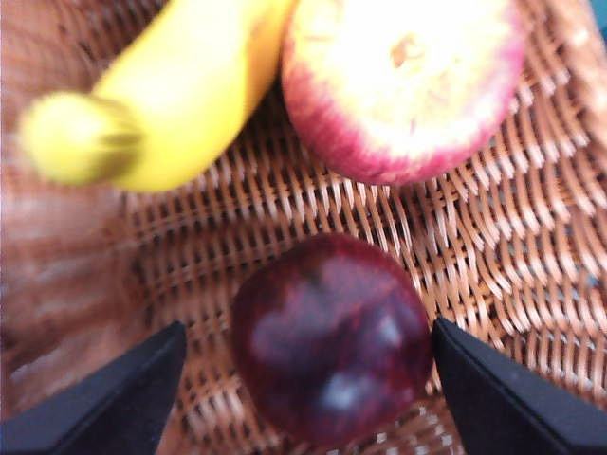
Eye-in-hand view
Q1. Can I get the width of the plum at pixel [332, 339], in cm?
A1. approximately 5.3cm

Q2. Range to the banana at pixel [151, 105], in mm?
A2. approximately 100mm

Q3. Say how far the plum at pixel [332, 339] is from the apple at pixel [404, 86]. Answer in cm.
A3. approximately 6.8cm

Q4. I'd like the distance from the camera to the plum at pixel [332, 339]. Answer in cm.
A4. approximately 10.7cm

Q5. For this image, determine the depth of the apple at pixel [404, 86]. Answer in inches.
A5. approximately 4.5in

